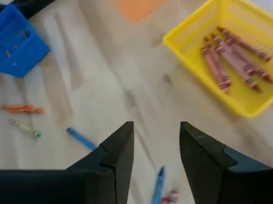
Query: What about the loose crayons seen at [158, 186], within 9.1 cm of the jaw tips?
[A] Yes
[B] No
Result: B
